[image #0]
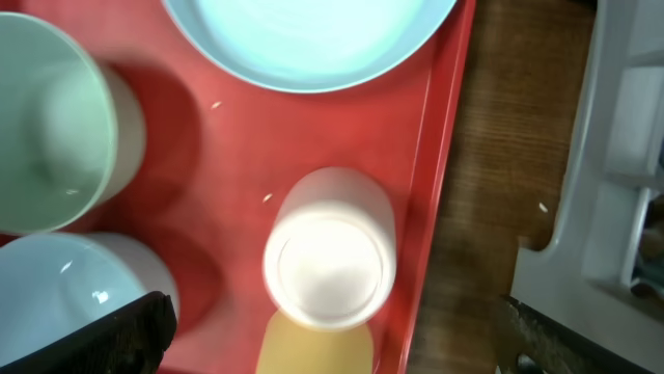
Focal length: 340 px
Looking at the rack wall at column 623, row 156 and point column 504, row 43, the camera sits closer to the rack wall at column 623, row 156.
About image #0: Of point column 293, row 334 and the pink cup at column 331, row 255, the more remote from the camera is point column 293, row 334.
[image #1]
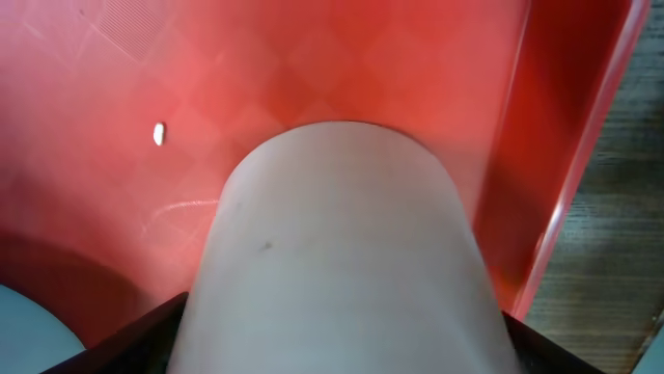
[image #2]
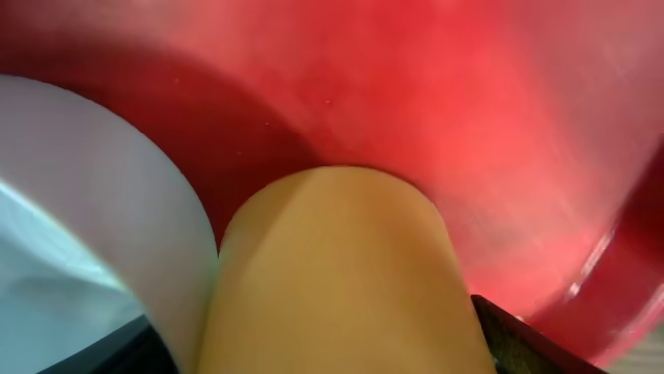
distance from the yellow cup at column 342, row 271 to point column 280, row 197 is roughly 0.03 m
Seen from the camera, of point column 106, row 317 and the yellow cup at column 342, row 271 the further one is point column 106, row 317.
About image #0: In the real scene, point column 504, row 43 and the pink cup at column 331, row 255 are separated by 0.17 m, point to point.
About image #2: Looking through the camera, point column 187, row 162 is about 0.10 m away.
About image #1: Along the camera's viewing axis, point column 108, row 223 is 0.11 m out.
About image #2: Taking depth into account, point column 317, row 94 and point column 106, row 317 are 0.12 m apart.
